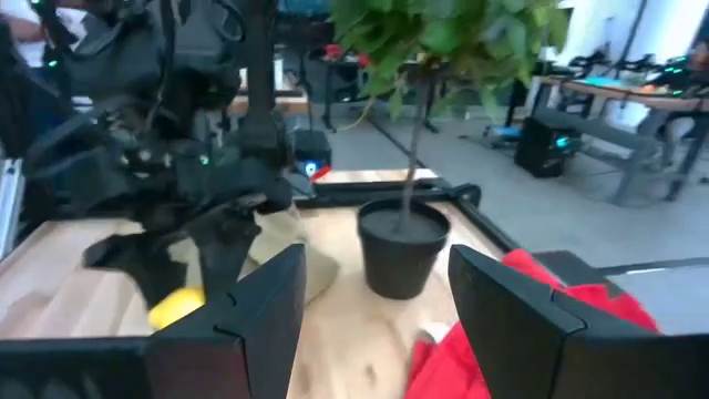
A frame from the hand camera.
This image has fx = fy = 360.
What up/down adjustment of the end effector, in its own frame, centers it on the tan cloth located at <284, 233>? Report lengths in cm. down 17.2
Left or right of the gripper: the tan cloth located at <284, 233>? left
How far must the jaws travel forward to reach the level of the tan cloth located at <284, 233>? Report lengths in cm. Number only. 37.3
